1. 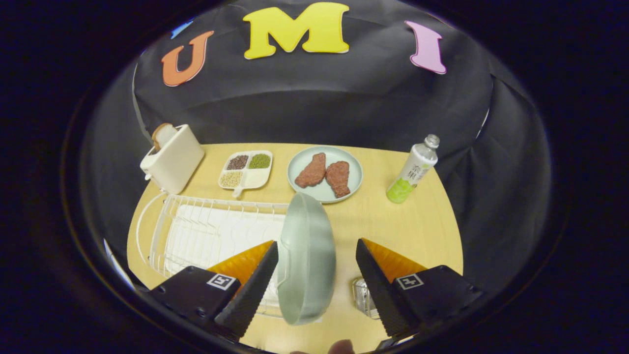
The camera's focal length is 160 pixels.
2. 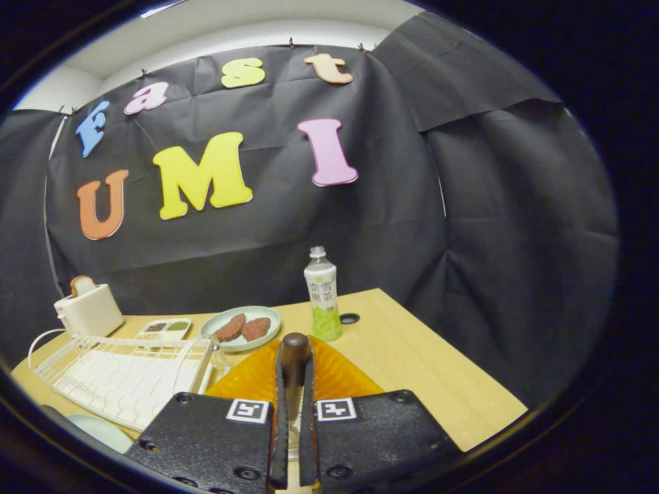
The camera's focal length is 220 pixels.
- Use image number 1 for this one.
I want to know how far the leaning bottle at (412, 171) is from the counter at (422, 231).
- approx. 190 millimeters
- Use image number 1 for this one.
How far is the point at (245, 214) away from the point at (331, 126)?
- approx. 486 millimeters
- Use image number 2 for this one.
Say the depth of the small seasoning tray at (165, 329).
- approx. 436 millimeters
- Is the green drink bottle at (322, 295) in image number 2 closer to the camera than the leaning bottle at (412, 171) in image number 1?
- no
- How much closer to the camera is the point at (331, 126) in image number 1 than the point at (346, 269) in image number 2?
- 189 millimeters
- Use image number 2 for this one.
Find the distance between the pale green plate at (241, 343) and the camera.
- approx. 412 millimeters
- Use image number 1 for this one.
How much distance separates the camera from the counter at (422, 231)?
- approx. 324 millimeters
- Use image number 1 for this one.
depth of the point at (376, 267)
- approx. 91 millimeters
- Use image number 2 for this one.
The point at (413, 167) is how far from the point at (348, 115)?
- approx. 336 millimeters
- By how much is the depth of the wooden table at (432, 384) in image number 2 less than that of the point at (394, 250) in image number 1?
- 64 millimeters
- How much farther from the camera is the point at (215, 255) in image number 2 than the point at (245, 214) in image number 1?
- 349 millimeters
